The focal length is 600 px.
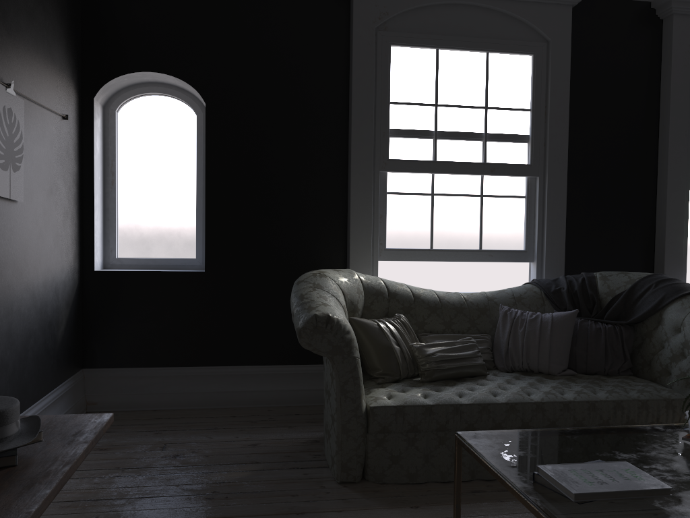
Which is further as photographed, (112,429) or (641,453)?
(112,429)

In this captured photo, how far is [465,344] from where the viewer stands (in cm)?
395

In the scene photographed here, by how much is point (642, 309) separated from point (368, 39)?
9.36 feet

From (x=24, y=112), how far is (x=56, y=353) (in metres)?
1.56

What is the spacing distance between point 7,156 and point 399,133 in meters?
2.84

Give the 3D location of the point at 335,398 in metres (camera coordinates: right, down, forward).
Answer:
(-0.05, 0.70, 3.26)

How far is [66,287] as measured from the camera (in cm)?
419

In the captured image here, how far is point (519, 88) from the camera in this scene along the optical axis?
16.3 feet

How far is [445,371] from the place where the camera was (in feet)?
12.4

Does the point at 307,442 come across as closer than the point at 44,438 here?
No

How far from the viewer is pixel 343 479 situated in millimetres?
3255

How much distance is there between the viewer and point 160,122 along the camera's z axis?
4.94m

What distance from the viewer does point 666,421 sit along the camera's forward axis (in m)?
3.55

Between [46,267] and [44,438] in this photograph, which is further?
[46,267]

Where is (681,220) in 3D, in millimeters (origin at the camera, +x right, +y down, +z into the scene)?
(2927, -435, 5196)

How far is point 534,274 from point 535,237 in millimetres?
320

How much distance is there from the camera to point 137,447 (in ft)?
12.5

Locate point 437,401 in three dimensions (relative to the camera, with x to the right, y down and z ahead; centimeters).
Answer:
(52, 74, 337)

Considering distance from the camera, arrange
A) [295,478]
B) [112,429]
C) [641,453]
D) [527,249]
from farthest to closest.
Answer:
[527,249]
[112,429]
[295,478]
[641,453]

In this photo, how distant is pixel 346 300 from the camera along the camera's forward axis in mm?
3893

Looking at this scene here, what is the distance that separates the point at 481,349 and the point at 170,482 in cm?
218

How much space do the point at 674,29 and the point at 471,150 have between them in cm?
208

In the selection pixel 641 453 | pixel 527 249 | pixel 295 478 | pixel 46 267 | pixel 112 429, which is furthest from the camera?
pixel 527 249
